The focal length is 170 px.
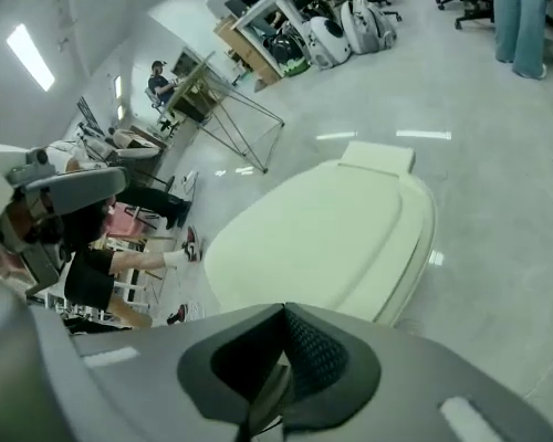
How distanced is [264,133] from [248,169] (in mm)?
344

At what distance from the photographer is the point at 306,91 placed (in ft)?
3.65

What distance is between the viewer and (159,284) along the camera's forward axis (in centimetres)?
173.4

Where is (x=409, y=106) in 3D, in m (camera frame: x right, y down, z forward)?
(0.624, -0.550, 0.562)

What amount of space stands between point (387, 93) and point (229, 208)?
1.23 m

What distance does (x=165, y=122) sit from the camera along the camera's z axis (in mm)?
4546

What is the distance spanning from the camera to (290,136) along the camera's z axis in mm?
1023

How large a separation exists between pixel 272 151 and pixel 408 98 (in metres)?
0.86

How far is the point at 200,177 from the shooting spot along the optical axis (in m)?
1.89

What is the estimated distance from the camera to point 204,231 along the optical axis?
1.35 metres

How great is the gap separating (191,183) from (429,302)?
2417 millimetres

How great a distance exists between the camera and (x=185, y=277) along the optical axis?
1.35 meters

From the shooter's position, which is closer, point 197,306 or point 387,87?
point 387,87

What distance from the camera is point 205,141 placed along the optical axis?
7.969 ft

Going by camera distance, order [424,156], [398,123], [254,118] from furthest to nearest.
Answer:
[254,118], [398,123], [424,156]

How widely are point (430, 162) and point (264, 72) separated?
1.90 meters

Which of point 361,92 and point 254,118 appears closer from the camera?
point 361,92

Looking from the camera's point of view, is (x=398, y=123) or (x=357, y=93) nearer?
(x=398, y=123)

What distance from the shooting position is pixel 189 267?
1.35 meters

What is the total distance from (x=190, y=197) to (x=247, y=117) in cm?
111.7

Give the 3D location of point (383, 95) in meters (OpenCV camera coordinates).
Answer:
(0.564, -0.681, 0.671)

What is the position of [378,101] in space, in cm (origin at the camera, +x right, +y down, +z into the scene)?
(53.4, -64.2, 68.1)

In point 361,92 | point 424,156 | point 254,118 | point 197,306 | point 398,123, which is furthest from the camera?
point 254,118
